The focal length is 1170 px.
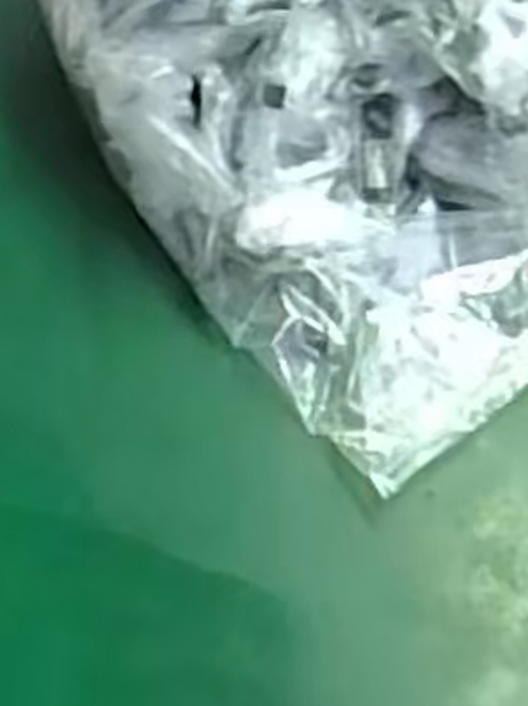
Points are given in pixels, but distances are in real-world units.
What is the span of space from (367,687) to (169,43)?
0.23m

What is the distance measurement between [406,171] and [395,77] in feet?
0.13

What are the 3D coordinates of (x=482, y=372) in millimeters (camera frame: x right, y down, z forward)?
(81, 7, 440)

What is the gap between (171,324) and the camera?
1.484 feet

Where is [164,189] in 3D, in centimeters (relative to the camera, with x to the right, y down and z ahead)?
(-3.7, -6.1, 43.2)

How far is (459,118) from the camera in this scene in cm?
46.0

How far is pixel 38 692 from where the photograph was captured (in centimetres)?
38.3

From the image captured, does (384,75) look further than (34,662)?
Yes

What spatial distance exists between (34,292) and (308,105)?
0.13 metres

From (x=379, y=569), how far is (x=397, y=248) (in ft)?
0.38

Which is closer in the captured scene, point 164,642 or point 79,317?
point 164,642

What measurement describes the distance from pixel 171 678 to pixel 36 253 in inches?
6.61

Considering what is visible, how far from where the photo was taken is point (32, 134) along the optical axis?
1.560 ft

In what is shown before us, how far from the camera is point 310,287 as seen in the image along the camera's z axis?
436 millimetres

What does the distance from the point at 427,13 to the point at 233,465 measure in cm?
17.9

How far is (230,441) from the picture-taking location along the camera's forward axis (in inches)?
16.98

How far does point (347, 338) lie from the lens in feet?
1.42

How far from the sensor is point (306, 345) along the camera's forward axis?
0.43 m

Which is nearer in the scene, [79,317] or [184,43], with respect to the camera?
[184,43]

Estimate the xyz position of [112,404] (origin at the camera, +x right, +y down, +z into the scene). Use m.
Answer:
(-0.055, 0.018, 0.434)

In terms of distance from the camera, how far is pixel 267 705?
1.270 feet
